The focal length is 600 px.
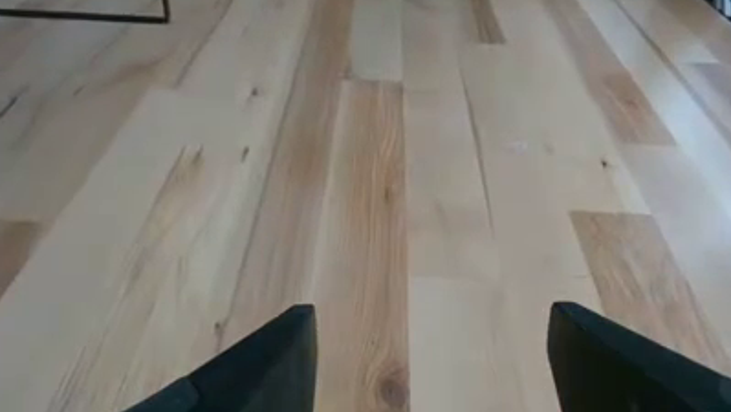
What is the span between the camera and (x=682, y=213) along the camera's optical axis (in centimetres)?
31.9

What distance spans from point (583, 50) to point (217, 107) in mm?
304

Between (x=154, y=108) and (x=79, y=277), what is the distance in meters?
0.15

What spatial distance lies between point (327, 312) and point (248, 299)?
0.04m

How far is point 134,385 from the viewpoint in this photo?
224mm

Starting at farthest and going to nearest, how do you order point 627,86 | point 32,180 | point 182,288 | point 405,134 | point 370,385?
1. point 627,86
2. point 405,134
3. point 32,180
4. point 182,288
5. point 370,385

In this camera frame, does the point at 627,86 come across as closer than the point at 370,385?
No

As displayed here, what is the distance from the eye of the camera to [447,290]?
268 mm

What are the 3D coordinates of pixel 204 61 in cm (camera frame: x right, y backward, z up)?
(-12.0, -45.2, 10.8)

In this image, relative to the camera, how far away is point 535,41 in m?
0.51

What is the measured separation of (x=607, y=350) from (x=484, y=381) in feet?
0.51

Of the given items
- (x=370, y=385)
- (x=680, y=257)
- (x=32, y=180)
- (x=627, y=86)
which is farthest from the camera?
(x=627, y=86)

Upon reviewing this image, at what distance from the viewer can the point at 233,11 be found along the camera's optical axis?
0.53 meters

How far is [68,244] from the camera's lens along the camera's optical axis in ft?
0.93

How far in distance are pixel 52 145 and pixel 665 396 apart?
0.36m

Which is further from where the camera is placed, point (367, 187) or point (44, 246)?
point (367, 187)

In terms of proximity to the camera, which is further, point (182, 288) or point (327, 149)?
point (327, 149)

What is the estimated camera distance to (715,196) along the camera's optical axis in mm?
332

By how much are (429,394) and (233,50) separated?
1.105ft

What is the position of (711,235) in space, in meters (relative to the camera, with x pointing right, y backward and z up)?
(0.183, -0.305, -0.015)

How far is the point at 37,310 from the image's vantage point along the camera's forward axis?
252 millimetres

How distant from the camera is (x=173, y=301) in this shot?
0.848 feet

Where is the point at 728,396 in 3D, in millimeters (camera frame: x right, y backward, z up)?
(42, -67, -22)
